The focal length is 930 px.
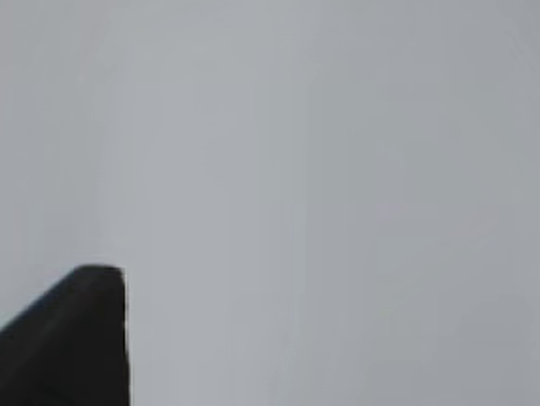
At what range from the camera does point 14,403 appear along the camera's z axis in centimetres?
9.1

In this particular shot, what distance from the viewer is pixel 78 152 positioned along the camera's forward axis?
41.7 centimetres

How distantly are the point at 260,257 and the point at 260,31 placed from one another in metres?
0.126

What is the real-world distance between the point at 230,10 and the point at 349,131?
9.4 cm

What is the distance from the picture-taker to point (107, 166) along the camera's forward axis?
413 mm

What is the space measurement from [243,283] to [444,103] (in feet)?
0.430

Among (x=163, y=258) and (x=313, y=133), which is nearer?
(x=163, y=258)

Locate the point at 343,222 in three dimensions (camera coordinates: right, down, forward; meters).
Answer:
(0.031, 0.009, 0.396)

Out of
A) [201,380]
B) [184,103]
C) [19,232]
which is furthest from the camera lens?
[184,103]

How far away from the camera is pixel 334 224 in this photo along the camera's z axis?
0.396 m

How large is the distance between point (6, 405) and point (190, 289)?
292 millimetres

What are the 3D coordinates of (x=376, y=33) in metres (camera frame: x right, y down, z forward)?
(0.052, -0.084, 0.454)

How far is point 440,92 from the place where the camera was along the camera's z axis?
0.434m

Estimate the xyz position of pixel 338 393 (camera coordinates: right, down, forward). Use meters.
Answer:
(0.026, 0.072, 0.357)

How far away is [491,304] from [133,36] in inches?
8.33

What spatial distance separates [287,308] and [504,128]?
13.6 cm

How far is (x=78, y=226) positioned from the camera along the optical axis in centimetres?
39.7

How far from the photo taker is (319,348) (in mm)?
366

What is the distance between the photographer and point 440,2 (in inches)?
18.32

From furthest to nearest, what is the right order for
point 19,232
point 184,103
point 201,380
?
point 184,103, point 19,232, point 201,380

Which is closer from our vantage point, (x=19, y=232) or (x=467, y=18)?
(x=19, y=232)

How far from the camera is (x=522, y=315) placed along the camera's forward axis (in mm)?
372

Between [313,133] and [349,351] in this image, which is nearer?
[349,351]
